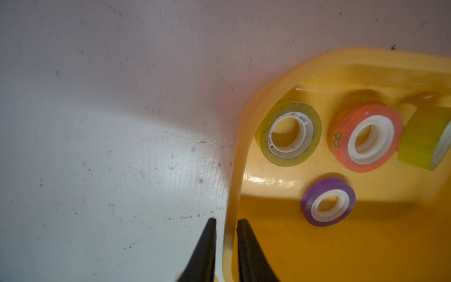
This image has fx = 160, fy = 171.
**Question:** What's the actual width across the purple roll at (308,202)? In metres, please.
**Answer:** 0.05 m or so.

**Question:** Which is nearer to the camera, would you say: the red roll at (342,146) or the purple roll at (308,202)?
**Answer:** The red roll, it seems.

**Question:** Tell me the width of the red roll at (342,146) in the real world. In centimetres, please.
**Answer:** About 6 cm across.

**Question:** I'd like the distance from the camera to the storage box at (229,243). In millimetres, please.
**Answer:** Estimated at 84 mm.

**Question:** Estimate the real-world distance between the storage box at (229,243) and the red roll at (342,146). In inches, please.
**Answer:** That's roughly 5 in.

